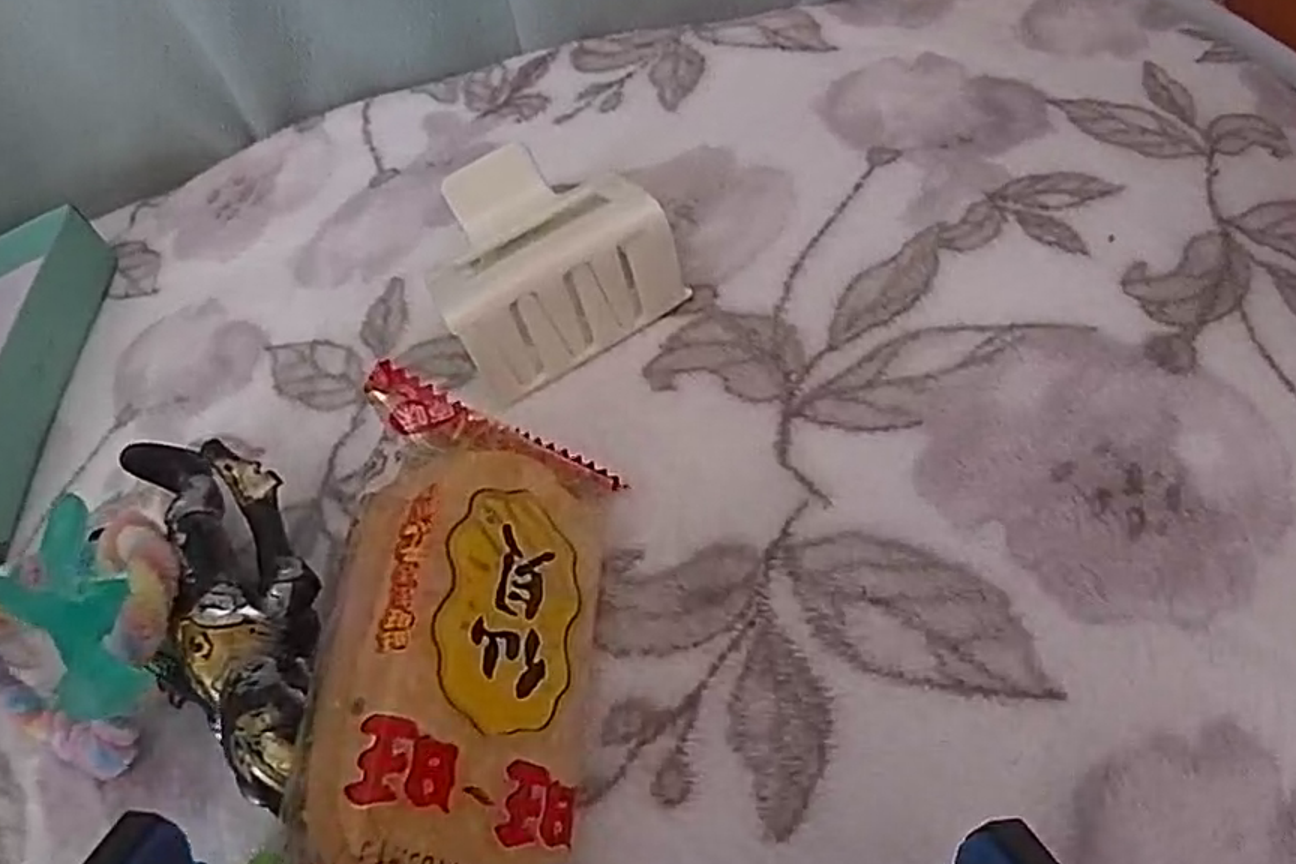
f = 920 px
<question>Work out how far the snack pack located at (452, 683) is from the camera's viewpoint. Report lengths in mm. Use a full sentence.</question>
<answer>In camera coordinates, the snack pack located at (452, 683) has a depth of 138 millimetres.</answer>
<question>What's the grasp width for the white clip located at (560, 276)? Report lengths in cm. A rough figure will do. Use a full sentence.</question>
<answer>The real-world width of the white clip located at (560, 276) is close to 5 centimetres.</answer>
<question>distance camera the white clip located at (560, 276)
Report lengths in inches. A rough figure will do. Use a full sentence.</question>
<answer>The white clip located at (560, 276) is at a depth of 7 inches.</answer>
